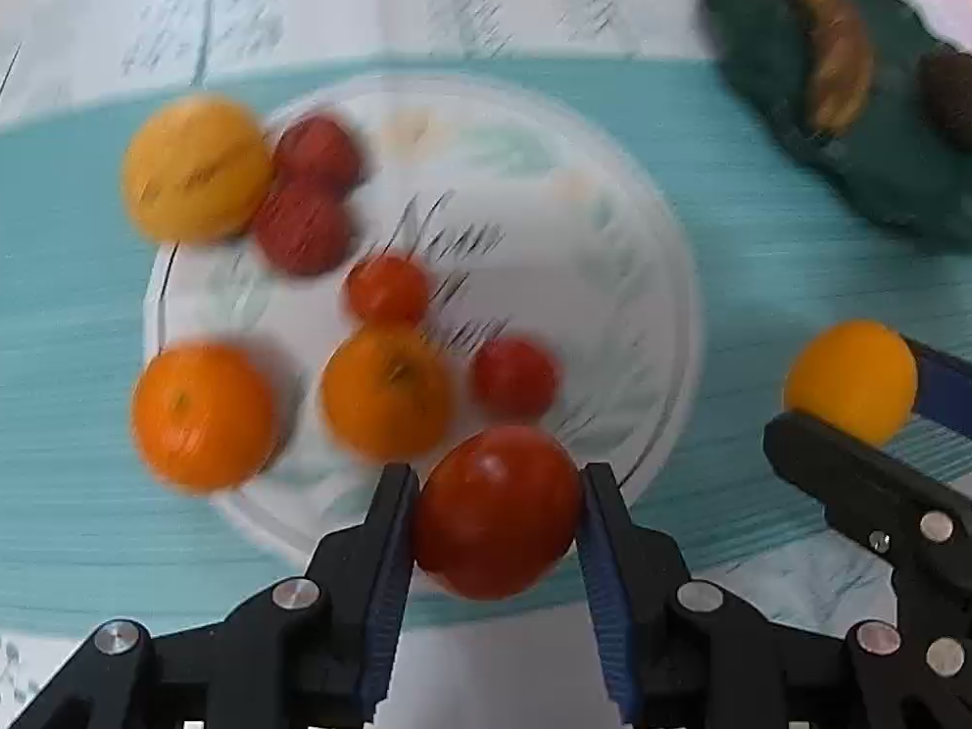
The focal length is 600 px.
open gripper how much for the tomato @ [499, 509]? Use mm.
35
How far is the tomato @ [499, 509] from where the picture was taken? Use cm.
10.3
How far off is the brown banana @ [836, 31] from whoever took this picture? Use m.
0.254
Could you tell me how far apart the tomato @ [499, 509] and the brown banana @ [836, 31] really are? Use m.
0.305
